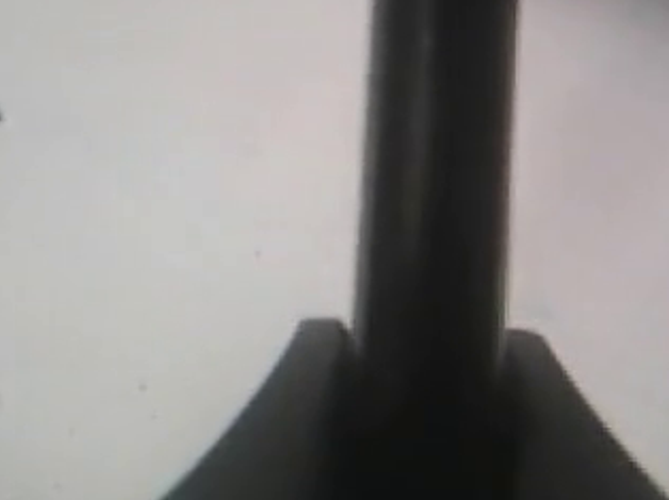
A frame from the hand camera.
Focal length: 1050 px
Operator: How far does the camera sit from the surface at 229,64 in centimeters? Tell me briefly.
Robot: 16.8 cm, roughly.
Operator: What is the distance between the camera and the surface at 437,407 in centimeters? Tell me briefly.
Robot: 9.5 cm or so.
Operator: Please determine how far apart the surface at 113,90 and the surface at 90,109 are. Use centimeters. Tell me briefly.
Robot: Somewhere around 0.6 cm.
